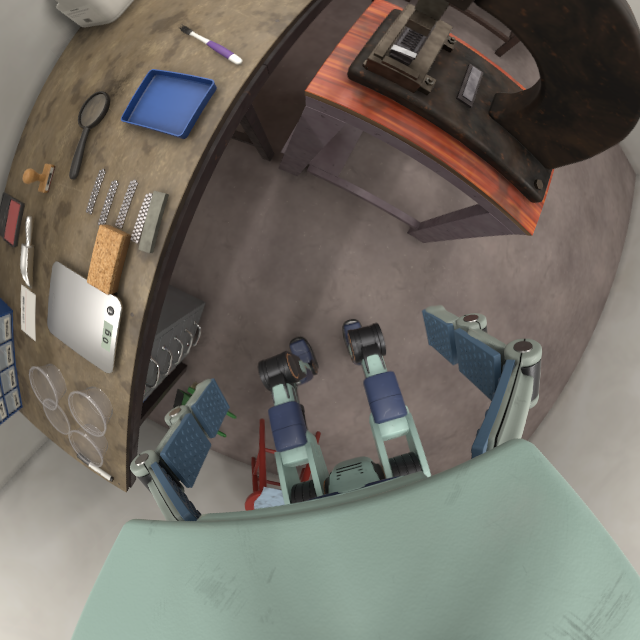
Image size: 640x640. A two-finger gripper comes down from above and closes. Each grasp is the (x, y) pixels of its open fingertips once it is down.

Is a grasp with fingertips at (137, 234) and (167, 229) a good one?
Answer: Yes

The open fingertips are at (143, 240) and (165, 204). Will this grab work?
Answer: No

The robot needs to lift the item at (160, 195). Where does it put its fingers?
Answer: [[143, 219], [165, 225]]

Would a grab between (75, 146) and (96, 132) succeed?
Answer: Yes

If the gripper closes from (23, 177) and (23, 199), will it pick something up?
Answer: No

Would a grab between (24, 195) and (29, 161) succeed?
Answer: No

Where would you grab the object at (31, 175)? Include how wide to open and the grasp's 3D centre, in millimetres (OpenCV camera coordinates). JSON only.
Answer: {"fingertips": [[35, 165], [36, 187]], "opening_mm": 52, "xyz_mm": [-568, -288, 280]}

